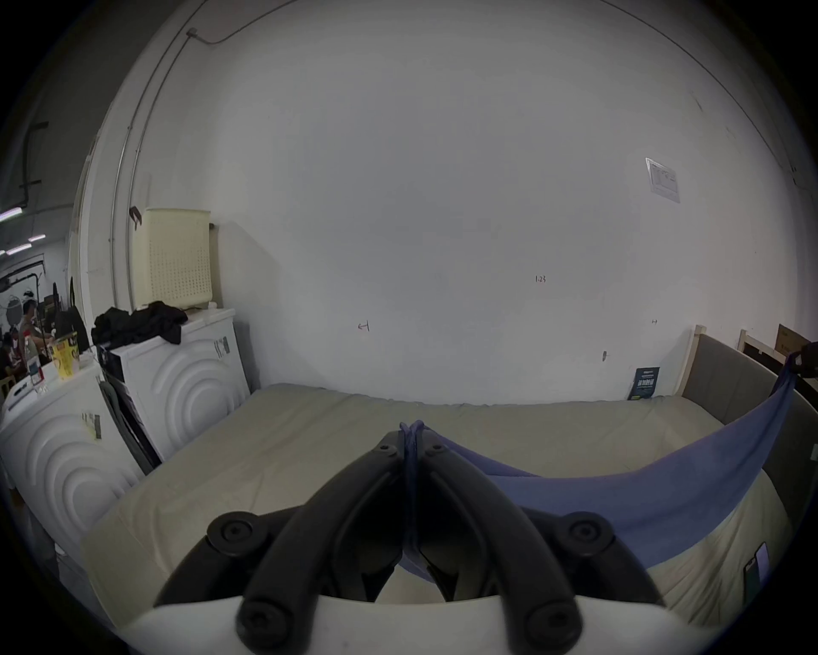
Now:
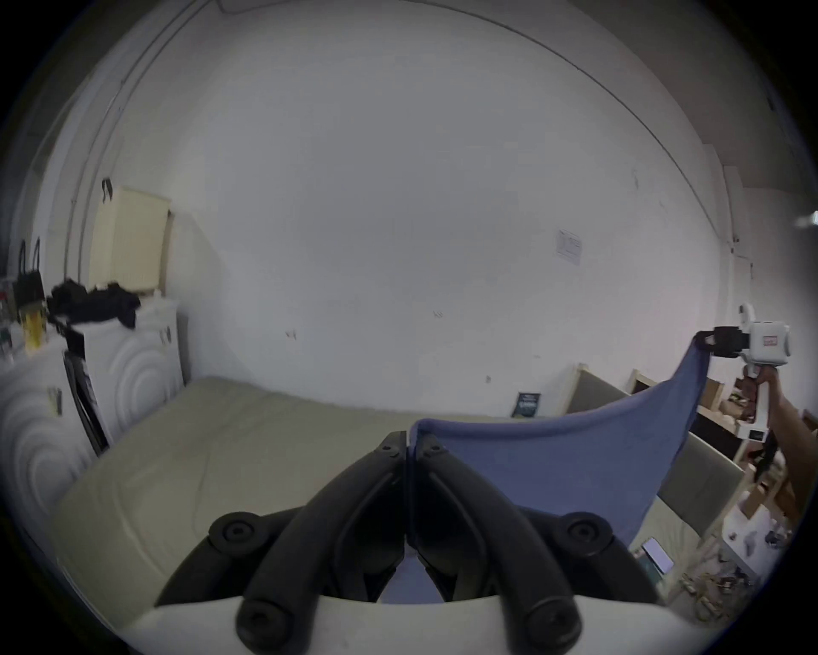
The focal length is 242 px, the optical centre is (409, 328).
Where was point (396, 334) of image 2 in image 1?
[492, 308]
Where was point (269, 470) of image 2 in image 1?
hidden
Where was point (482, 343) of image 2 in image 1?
[596, 310]
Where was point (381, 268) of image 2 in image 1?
[462, 228]
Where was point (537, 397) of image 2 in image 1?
[656, 372]
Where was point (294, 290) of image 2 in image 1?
[359, 272]
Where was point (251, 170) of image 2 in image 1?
[286, 156]
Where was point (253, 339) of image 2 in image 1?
[320, 336]
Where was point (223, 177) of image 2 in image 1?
[258, 172]
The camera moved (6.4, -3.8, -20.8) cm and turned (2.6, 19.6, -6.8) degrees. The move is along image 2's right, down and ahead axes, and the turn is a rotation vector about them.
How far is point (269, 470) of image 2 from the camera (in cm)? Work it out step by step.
In image 1: hidden, so can't triangulate
Depth by eye ≈ 55.2 cm
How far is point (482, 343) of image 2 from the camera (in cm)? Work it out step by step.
In image 1: (596, 310)
Lens distortion: too large to triangulate
Depth by eye ≈ 114.3 cm
